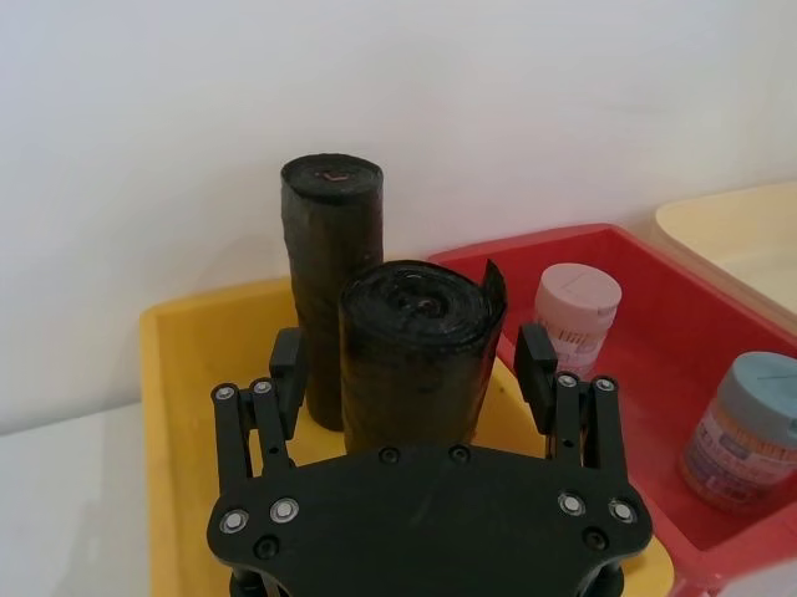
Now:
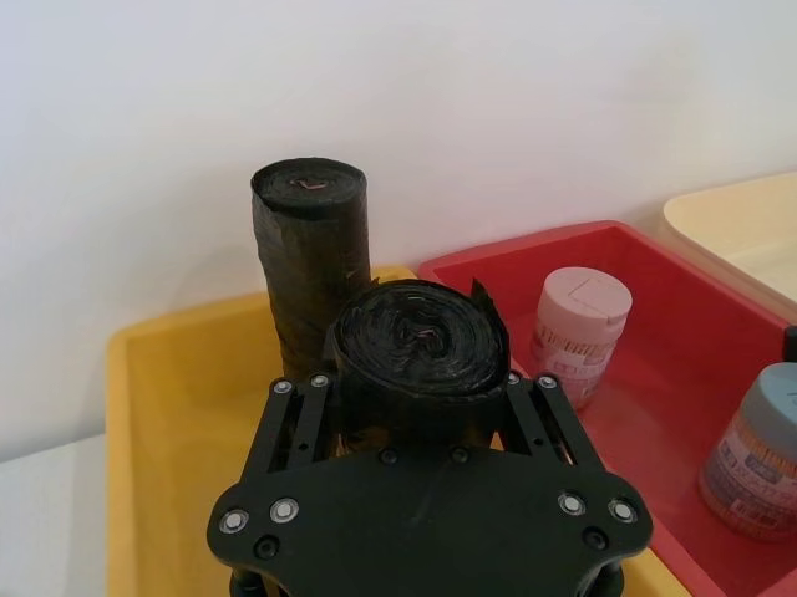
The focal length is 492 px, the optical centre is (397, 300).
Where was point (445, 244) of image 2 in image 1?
[450, 239]
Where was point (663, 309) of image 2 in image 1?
[652, 306]
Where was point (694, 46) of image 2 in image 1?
[685, 62]
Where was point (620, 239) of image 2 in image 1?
[614, 240]
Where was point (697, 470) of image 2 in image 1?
[679, 453]
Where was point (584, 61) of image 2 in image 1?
[583, 73]
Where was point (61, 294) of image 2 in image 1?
[100, 272]
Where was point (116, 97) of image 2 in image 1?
[161, 94]
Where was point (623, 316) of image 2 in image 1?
[613, 308]
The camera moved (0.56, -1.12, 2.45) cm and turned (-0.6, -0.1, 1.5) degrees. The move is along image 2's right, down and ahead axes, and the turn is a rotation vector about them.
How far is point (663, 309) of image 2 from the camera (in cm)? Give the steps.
Match in image 1: (652, 306)
Lens distortion: small
Corrected for the turn = (652, 306) rotated by (0.6, 0.1, -1.5) degrees = (653, 294)
Shift in y = 294 - 309 = -15 px
Pixels from centre = 294 - 300 = -6 px
Depth = (focal length * move down - pixels from centre * move ahead) / shift = (492 * (-1.12) - (-6) * 2.45) / (-15) = (-551.04 - (-14.7)) / (-15) = -536.34 / (-15) = 35.8 cm
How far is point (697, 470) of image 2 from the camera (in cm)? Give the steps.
Match in image 1: (679, 453)
Lens distortion: small
Corrected for the turn = (679, 453) rotated by (0.6, 0.1, -1.5) degrees = (683, 440)
Shift in y = 440 - 470 = -30 px
Pixels from centre = 440 - 300 = 140 px
Depth = (focal length * move down - pixels from centre * move ahead) / shift = (492 * (-1.12) - 140 * 2.45) / (-30) = (-551.04 - 343) / (-30) = -894.04 / (-30) = 29.8 cm
